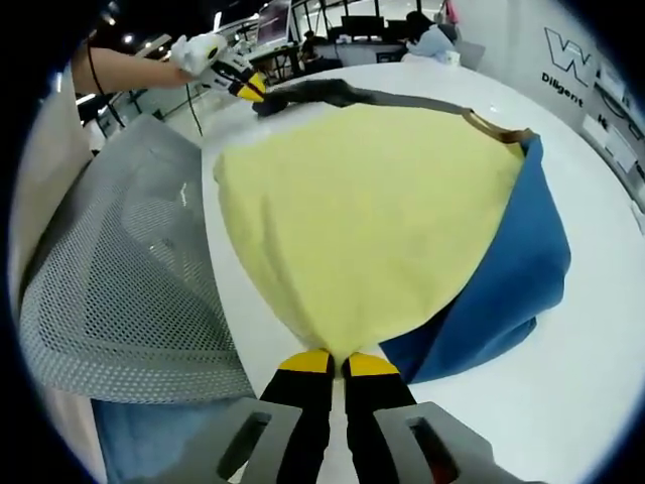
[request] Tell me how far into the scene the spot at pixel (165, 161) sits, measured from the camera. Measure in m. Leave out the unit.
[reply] 0.228
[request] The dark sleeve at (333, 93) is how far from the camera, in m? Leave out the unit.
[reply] 0.322
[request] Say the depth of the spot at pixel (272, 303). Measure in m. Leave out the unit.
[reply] 0.146
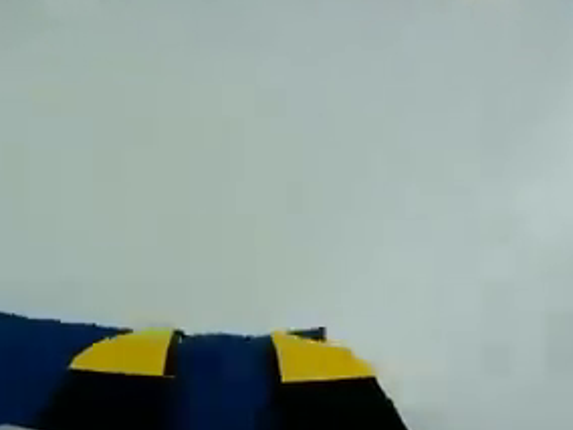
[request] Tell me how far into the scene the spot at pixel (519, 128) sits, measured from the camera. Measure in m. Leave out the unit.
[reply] 0.361
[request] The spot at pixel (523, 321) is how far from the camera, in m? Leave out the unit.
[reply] 0.215
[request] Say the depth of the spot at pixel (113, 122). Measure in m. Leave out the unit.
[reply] 0.321
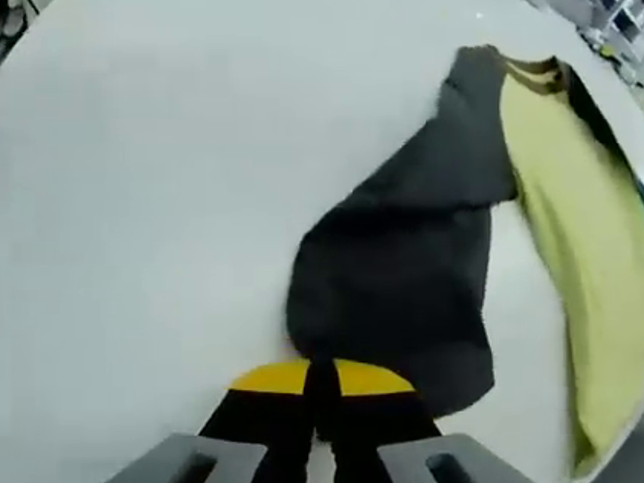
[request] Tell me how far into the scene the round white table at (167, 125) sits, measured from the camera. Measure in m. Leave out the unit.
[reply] 0.162
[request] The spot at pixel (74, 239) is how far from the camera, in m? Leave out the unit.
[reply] 0.126
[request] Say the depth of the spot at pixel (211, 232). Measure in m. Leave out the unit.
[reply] 0.147
